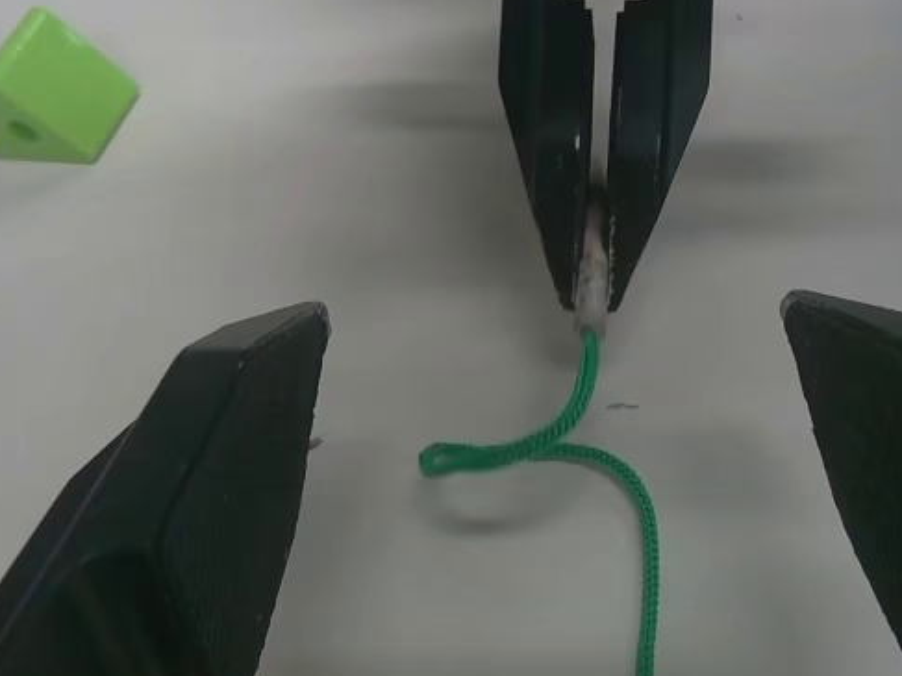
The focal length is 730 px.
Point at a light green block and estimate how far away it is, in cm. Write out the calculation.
Pixel: (54, 91)
Edges: (5, 158), (91, 47)
Span in pixels = √((91 − 5)² + (158 − 47)²) = 140 px
Real span ≈ 3.9 cm
Depth = focal length × real span ÷ span in pixels = 730 × 3.9 ÷ 140 = 20.3 cm
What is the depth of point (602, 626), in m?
0.119
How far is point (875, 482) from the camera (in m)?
0.079
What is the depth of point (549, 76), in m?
0.121
